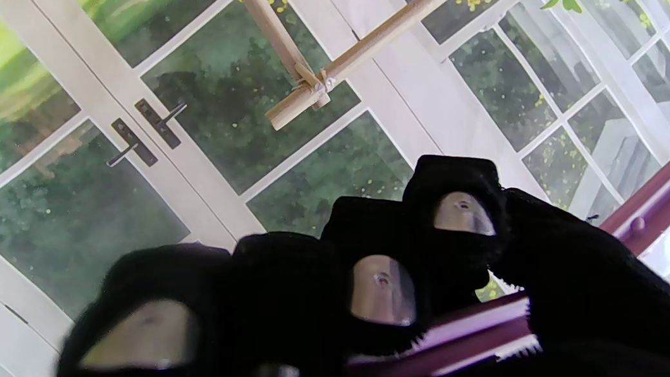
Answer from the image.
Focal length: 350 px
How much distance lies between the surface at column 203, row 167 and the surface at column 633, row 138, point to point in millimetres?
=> 637
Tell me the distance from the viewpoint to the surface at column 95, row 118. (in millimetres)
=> 469
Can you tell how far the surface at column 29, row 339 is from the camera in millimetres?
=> 509
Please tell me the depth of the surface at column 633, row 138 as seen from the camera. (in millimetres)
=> 514
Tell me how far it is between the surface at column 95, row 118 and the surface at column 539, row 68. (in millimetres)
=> 622
